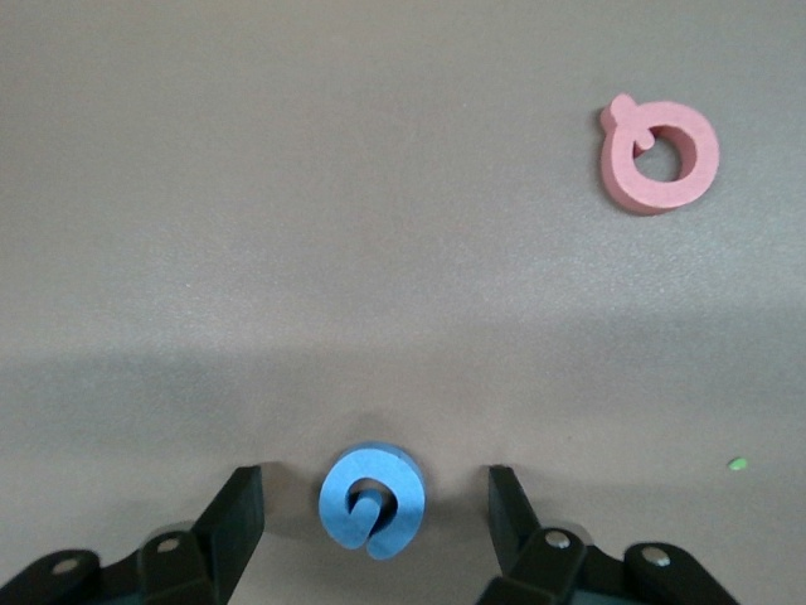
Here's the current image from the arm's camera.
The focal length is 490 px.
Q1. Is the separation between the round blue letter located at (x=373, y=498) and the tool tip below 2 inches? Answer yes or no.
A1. Yes

